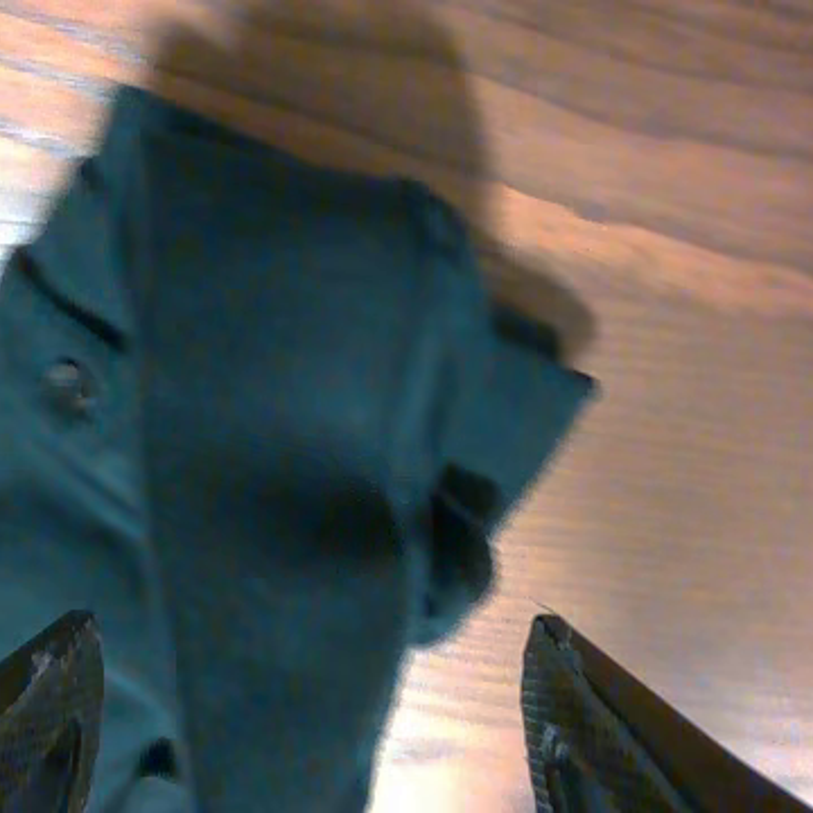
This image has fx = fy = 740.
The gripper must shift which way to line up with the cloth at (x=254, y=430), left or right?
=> Left
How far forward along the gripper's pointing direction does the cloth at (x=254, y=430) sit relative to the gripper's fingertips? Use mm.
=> 70 mm
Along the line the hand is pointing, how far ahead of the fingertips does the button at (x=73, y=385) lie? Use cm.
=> 8.3 cm
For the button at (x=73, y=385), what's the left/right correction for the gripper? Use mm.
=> Left: 56 mm
